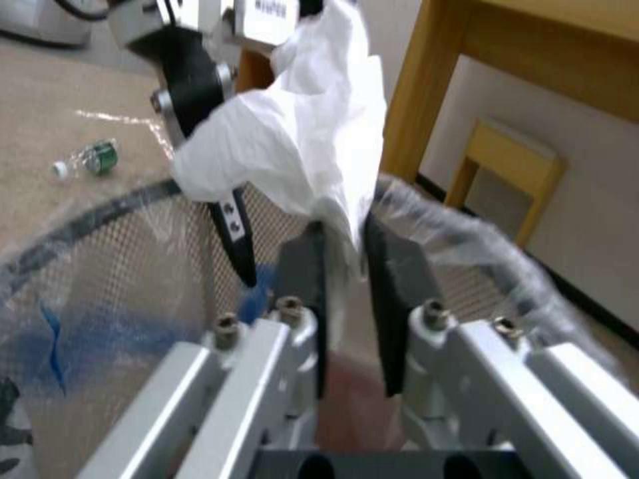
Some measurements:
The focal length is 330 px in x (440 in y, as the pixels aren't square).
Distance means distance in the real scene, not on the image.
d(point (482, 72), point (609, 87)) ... 0.50 meters.
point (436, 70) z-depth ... 1.51 meters.
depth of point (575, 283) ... 1.32 meters.
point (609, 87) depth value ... 1.20 meters.
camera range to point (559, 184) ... 1.36 meters.
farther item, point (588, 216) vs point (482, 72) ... Point (482, 72).
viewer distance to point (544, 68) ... 1.34 meters.
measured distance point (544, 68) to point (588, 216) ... 0.49 meters.
